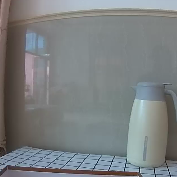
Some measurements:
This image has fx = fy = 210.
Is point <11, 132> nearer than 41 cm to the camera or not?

Nope.

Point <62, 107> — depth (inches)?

32.9 in.

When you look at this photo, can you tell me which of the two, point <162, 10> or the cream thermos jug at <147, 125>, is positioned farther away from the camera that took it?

Point <162, 10>.

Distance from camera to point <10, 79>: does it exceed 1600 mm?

Nope.

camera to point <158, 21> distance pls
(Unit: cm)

76.9 cm.

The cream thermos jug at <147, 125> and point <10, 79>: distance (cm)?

61.1 cm.

